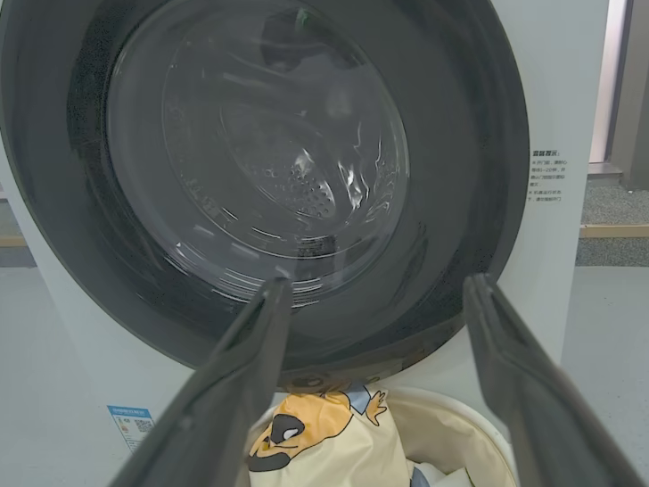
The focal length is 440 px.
From where the picture was taken, the point at (617, 131) is about 1.201 meters away.
The point at (396, 85) sits 0.351 meters from the camera.
Of the point at (316, 123) and the point at (426, 65), nearest the camera position is the point at (426, 65).
Checking the point at (392, 279) against the point at (406, 96), the one with less depth is the point at (406, 96).
The point at (34, 2) sits 0.379 meters from the camera.
